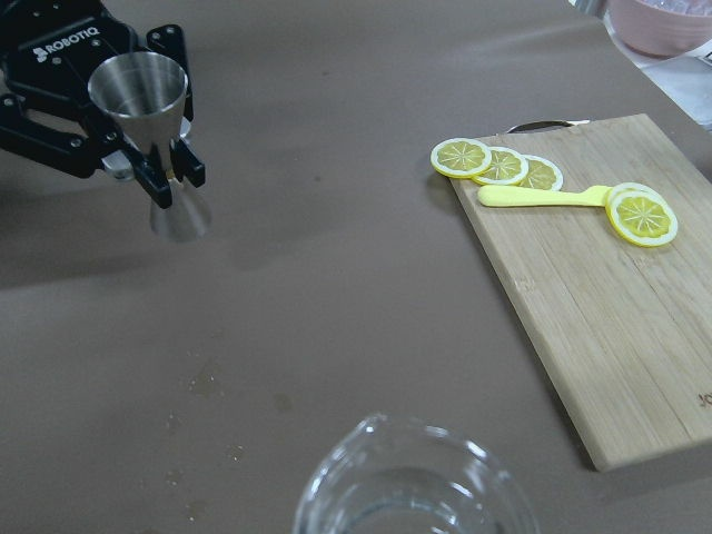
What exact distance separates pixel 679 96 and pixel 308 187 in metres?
0.573

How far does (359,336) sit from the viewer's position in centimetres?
40.4

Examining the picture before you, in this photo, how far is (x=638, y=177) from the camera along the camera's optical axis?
0.496 meters

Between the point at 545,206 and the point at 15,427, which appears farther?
the point at 545,206

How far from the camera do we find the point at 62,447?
0.346 meters

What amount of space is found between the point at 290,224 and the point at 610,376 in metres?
0.291

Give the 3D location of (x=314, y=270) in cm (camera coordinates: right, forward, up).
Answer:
(-3.7, 44.3, -0.5)

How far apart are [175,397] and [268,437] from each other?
0.248 ft

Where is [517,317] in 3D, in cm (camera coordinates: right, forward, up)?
(13.0, 41.7, -4.2)

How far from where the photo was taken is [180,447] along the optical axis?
0.348 meters

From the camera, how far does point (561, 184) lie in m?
0.482

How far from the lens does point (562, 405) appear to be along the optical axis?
371mm

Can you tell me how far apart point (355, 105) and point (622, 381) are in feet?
1.310

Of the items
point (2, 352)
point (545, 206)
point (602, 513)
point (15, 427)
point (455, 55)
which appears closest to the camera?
point (602, 513)

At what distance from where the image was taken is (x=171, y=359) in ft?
1.275

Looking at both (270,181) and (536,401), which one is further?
(270,181)

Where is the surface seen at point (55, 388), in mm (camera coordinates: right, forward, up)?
(-219, 372, -90)

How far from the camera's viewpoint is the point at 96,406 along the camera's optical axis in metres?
0.365

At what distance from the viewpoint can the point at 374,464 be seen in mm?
329

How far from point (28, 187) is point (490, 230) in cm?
44.2

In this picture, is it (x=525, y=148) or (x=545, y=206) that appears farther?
(x=525, y=148)

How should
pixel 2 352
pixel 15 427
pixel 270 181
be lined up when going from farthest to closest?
pixel 270 181 > pixel 2 352 > pixel 15 427

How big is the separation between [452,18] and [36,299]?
625 millimetres
